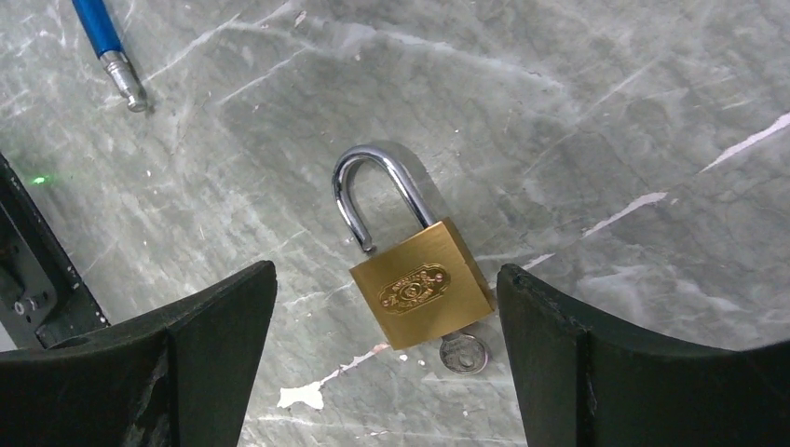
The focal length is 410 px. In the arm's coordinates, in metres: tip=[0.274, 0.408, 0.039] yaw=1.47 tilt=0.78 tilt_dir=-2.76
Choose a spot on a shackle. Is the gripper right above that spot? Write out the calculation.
Shackle: at (366, 153)
Going straight down, the gripper lands at: (396, 265)
Error right in the image ≈ -0.019 m
Error up in the image ≈ 0.042 m
Image right, in the arm's axes = (cos(yaw), sin(yaw)) = (cos(1.47), sin(1.47)) = (0.101, 0.995)
Image up, in the arm's axes = (-sin(yaw), cos(yaw)) = (-0.995, 0.101)
Move = error right * image right + error up * image up = -0.019 * (0.101, 0.995) + 0.042 * (-0.995, 0.101) = (-0.044, -0.015) m
Goal = tip + move = (0.274, 0.408) + (-0.044, -0.015) = (0.230, 0.393) m
Distance to move = sqrt((-0.044)^2 + (-0.015)^2) = 0.046 m
Lined up (within 0.02 m)? 0.046 >= 0.02, so no
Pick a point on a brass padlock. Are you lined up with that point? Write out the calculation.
Brass padlock: at (420, 281)
Going straight down, the gripper lands at: (396, 265)
Error right in the image ≈ 0.011 m
Error up in the image ≈ -0.005 m
Image right, in the arm's axes = (cos(yaw), sin(yaw)) = (cos(1.47), sin(1.47)) = (0.101, 0.995)
Image up, in the arm's axes = (-sin(yaw), cos(yaw)) = (-0.995, 0.101)
Move = error right * image right + error up * image up = 0.011 * (0.101, 0.995) + (-0.005) * (-0.995, 0.101) = (0.006, 0.010) m
Goal = tip + move = (0.274, 0.408) + (0.006, 0.010) = (0.280, 0.418) m
Distance to move = sqrt(0.006^2 + 0.010^2) = 0.012 m
Lined up (within 0.02 m)? 0.012 < 0.02, so yes
